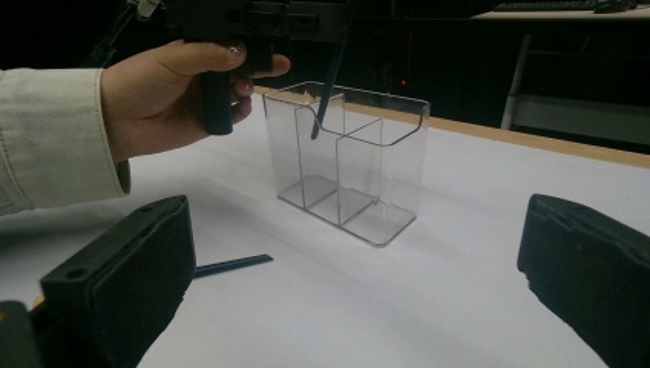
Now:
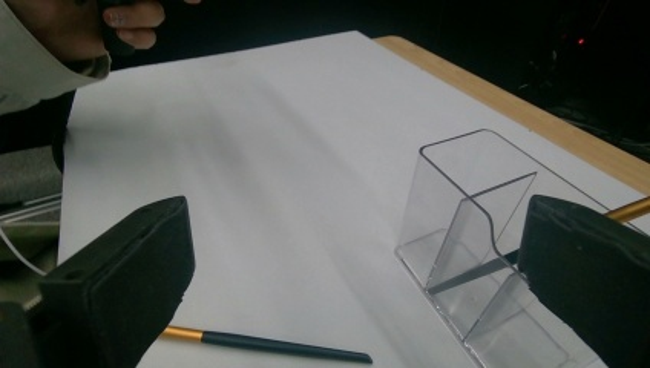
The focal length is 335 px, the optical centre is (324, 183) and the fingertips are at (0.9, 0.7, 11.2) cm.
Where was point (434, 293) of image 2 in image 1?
[310, 206]
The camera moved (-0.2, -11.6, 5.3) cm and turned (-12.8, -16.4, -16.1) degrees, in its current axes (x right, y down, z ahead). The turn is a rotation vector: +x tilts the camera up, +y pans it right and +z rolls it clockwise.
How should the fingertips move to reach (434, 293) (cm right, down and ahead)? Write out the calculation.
Match in image 1: (310, 206)
Lens distortion: small
With the camera's turn undone = (310, 206) rotated by (12.8, 16.4, 16.1) degrees = (412, 140)
Shift in y = 140 − 293 = -153 px
Pixels from centre = 140 − 183 = -43 px
Depth = (focal length × move down − pixels from centre × move ahead) / shift = (335 × (-11.6) − (-43) × 5.3) / (-153) = (-3886 − (-227.9)) / (-153) = -3658.1 / (-153) = 23.9 cm
Right of the camera = (x − centre x) × depth / focal length = (434 − 324) × 23.9 / 335 = 7.8 cm
Down from the camera = (y − centre y) × depth / focal length = (293 − 183) × 23.9 / 335 = 7.8 cm
Offset = (right, down, depth) − fingertips = (7.8, 7.8, 23.9) − (0.9, 0.7, 11.2) = (6.9, 7.1, 12.7) cm
Would closing now pinch that exact spot? no
